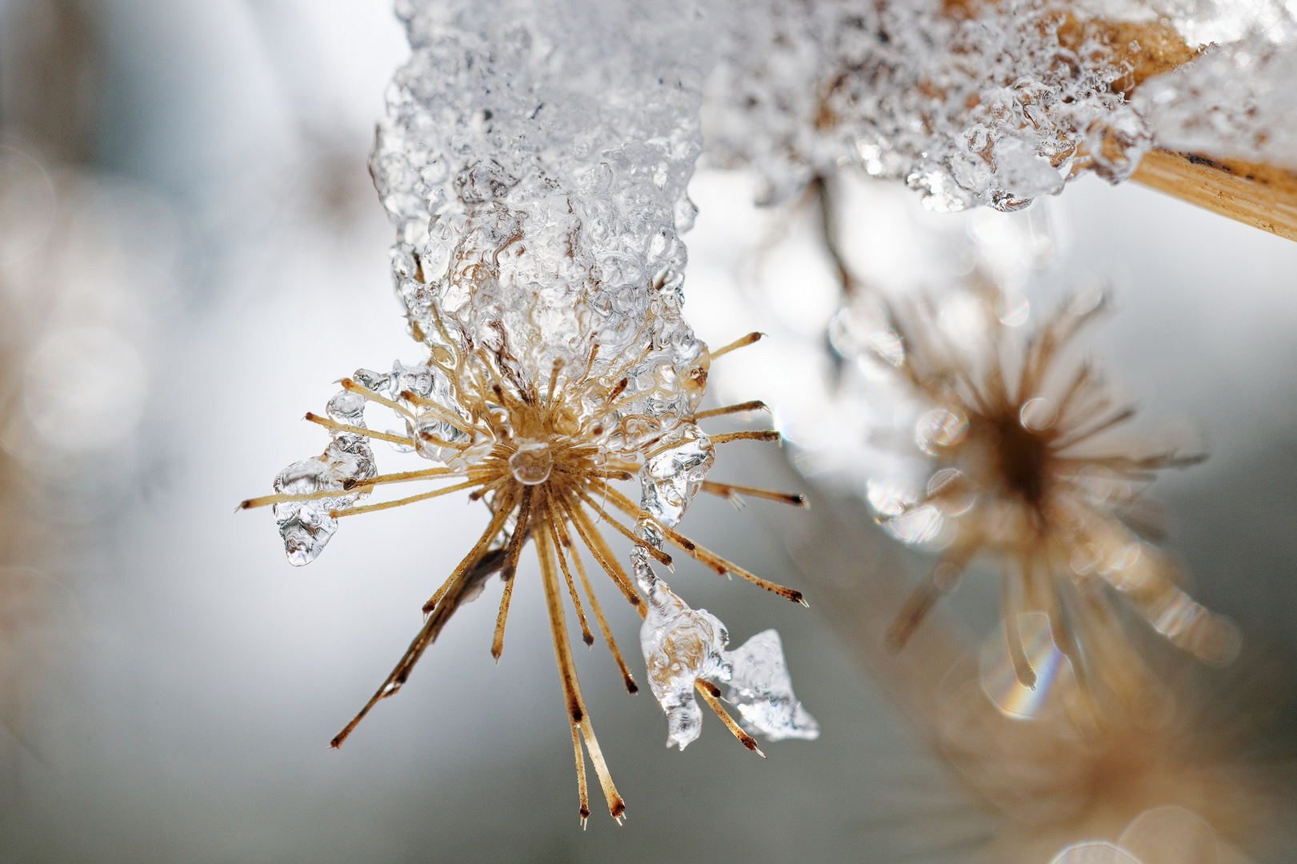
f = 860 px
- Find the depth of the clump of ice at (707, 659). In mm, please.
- The clump of ice at (707, 659) sits about 45 mm away.
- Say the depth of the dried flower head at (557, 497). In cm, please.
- Roughly 5.1 cm.
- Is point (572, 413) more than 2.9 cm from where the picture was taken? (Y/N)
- Y.
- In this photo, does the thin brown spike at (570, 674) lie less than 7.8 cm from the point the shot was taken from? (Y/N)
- Y.
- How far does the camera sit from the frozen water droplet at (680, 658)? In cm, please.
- Approximately 4.5 cm.
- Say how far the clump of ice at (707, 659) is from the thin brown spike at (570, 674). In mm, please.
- My estimate is 8 mm.
